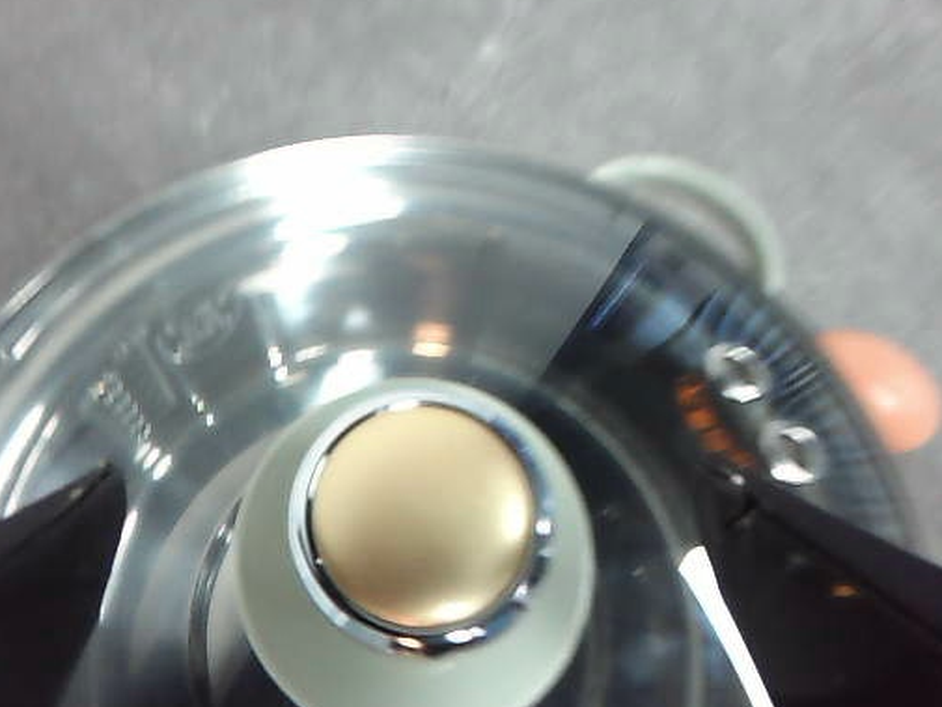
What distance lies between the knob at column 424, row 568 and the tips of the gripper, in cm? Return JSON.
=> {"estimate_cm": 1.9}
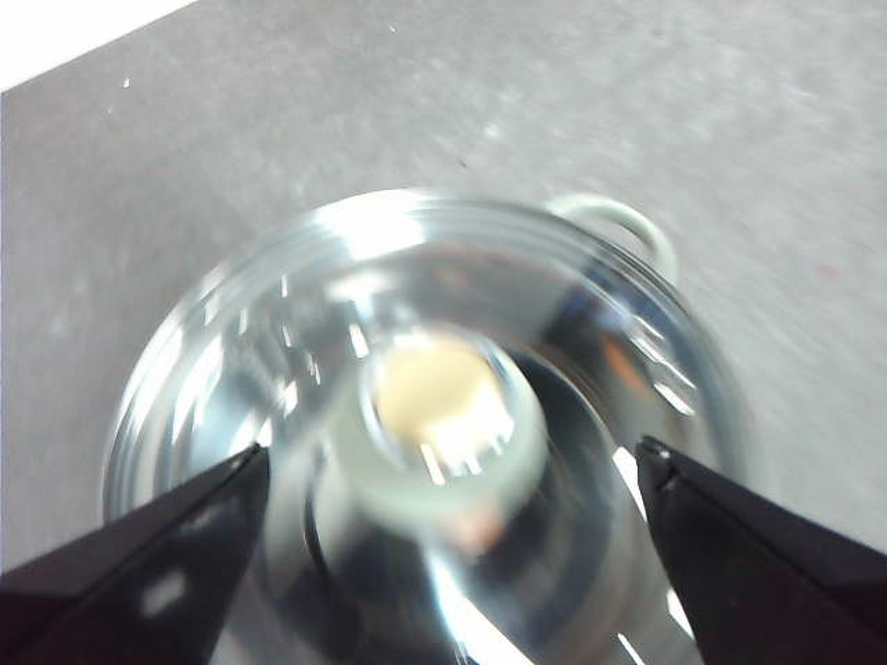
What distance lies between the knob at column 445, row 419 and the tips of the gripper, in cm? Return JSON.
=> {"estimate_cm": 5.1}
